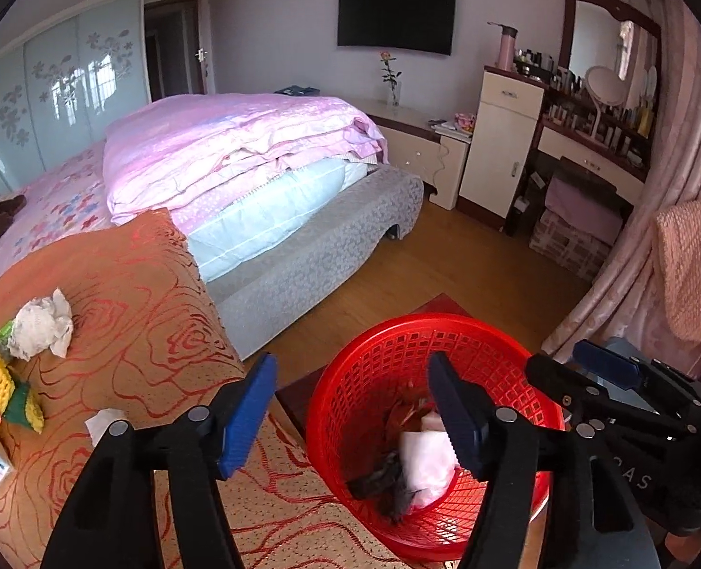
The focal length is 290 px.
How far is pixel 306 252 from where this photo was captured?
2.592 feet

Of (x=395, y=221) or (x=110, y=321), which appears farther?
(x=395, y=221)

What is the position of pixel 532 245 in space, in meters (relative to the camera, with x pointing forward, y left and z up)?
(1.248, -0.906, 0.197)

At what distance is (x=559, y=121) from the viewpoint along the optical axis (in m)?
0.860

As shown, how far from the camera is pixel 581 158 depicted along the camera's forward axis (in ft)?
2.719

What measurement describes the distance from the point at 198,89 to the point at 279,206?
11.250 ft

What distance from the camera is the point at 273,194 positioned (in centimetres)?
71.2

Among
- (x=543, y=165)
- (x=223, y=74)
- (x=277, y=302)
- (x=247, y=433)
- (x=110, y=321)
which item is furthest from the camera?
(x=223, y=74)

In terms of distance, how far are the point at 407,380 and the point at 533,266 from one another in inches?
46.43

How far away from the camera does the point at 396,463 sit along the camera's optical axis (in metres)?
0.220

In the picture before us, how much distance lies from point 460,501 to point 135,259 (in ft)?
1.355

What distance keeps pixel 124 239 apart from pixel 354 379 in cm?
28.9

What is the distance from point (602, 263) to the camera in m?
1.027

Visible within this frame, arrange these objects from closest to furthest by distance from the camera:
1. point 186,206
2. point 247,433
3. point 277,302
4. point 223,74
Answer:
point 247,433 < point 186,206 < point 277,302 < point 223,74

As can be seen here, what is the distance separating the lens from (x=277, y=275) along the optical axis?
73.5cm

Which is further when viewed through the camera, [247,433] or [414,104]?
[414,104]

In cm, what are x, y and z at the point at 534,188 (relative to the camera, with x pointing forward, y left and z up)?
(122.8, -94.5, 49.2)

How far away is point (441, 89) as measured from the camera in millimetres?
1420

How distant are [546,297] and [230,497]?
49.99 inches

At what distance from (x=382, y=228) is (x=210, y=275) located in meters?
0.615

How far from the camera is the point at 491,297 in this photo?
3.345 ft

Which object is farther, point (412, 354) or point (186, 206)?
point (186, 206)

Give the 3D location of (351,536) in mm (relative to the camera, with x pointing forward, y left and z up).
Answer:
(99, 0, -118)
